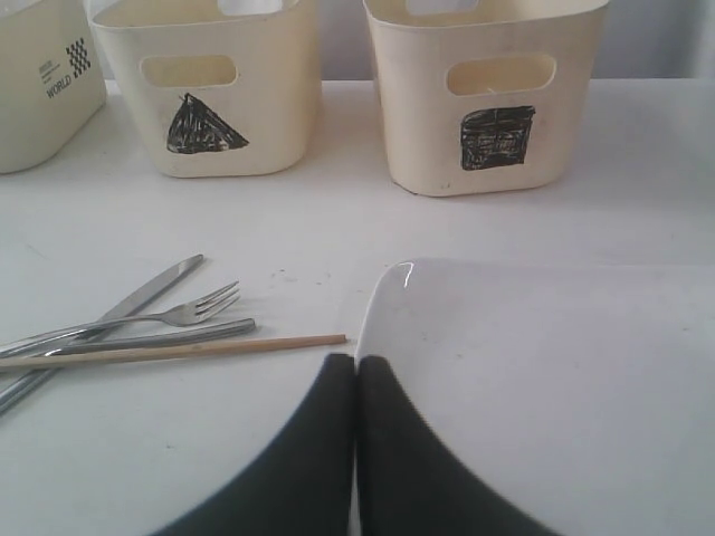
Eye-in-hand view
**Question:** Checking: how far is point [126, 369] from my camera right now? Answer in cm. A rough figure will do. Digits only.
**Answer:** 36

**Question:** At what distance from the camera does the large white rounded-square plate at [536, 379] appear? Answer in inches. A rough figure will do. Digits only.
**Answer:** 13

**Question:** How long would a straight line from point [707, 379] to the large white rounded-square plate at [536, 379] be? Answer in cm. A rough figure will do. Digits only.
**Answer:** 9

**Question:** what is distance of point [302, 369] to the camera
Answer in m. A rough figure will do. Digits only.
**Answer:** 0.35

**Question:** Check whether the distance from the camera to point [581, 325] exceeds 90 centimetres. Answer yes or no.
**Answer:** no

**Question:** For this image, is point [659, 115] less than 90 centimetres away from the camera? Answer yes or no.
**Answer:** yes

